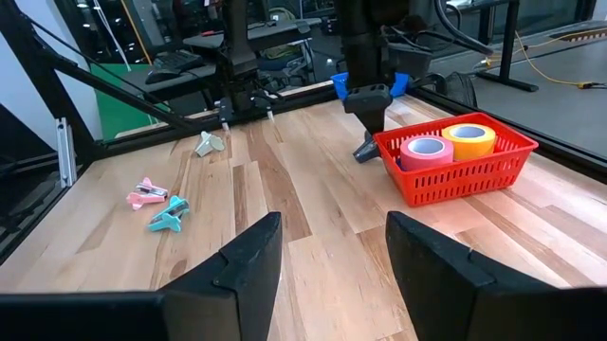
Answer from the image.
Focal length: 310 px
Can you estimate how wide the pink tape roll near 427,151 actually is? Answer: About 2.2 inches across.
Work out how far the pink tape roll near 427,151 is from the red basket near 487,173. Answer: Roughly 2.7 inches in a straight line.
